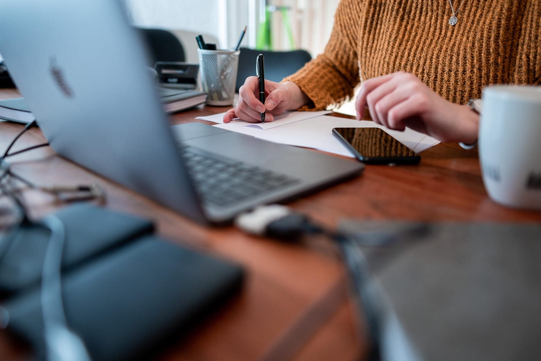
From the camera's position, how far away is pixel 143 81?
25 centimetres

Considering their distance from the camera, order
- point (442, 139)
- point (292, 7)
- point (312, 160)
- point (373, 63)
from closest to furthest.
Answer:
1. point (312, 160)
2. point (442, 139)
3. point (373, 63)
4. point (292, 7)

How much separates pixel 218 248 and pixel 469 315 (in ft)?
0.58

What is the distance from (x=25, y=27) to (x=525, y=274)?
0.51m

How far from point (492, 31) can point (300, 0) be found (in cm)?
204

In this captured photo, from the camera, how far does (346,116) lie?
853 millimetres

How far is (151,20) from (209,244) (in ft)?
6.64

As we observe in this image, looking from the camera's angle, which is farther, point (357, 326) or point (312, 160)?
point (312, 160)

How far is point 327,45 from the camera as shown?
1129 millimetres

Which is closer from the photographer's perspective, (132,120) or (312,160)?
(132,120)

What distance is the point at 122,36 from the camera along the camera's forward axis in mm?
255

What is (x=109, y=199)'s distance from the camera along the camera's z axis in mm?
380

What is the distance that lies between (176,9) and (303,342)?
2221 mm

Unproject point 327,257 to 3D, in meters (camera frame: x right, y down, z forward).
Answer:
(0.04, 0.06, 0.28)

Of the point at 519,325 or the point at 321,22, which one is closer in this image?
the point at 519,325

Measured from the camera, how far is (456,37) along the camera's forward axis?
86cm

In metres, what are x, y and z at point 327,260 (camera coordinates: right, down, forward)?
(0.04, 0.06, 0.28)

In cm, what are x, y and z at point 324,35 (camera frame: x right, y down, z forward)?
(39, -103, 262)

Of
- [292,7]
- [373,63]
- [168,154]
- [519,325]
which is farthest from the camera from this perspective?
[292,7]

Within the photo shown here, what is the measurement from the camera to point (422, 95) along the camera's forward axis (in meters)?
0.52

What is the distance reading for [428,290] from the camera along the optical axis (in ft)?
0.75

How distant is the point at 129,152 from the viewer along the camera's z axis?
330 mm

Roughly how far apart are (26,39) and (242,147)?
0.92ft
